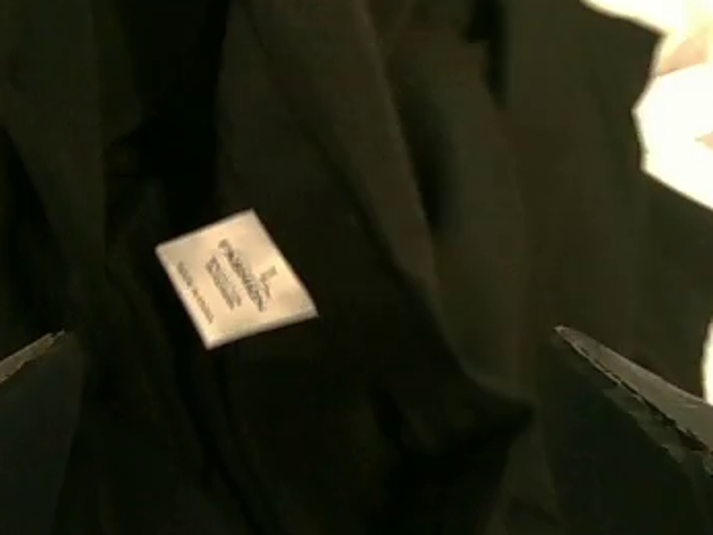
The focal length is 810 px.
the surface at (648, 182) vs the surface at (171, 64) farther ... The surface at (648, 182)
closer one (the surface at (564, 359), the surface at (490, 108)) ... The surface at (564, 359)
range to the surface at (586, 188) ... 31 cm
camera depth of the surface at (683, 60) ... 37 cm
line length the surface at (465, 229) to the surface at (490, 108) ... 5 cm
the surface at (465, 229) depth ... 26 cm
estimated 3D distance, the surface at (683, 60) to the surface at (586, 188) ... 11 cm
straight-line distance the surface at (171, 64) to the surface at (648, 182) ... 20 cm
